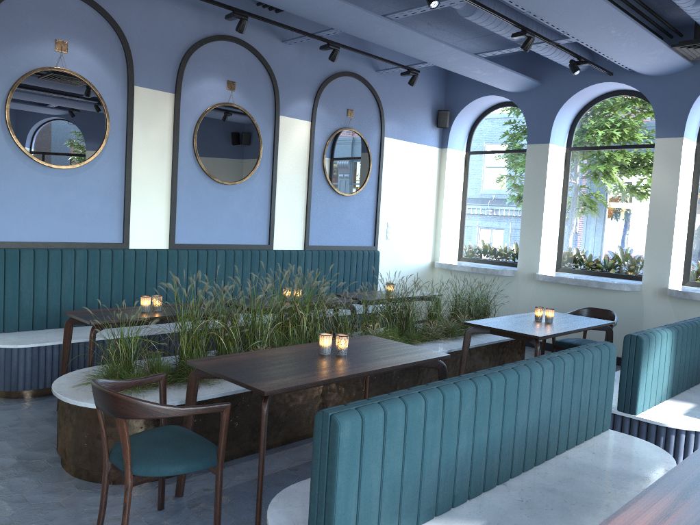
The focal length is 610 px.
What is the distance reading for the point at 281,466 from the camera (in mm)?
3785

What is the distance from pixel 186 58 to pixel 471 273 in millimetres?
4837

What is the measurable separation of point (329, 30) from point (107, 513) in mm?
4976

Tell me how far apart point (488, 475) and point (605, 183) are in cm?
625

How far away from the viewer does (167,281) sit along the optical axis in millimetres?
6020

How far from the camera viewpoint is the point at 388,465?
2071 millimetres

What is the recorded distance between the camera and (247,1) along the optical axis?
21.2ft

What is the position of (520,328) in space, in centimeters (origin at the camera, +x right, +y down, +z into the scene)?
(139, 54, 495)

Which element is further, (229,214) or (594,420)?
(229,214)

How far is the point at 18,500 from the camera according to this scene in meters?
3.16

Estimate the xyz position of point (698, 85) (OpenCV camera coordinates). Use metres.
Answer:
(3.81, -1.93, 6.63)

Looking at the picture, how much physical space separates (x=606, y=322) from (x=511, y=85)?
3.60 meters

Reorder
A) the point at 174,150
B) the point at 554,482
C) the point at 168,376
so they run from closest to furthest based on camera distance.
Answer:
the point at 554,482 < the point at 168,376 < the point at 174,150

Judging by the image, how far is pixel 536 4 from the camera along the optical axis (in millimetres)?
4925

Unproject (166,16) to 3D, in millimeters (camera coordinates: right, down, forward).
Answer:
(-1766, -2361, 5832)

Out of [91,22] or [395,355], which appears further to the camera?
[91,22]

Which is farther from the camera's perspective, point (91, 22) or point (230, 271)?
point (230, 271)

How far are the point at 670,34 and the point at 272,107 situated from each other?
4479 millimetres

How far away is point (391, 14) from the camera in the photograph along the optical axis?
568cm

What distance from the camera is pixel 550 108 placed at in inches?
309

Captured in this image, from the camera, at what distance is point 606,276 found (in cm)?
784

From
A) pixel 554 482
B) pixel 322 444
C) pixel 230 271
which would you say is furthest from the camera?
pixel 230 271

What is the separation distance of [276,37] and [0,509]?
535cm
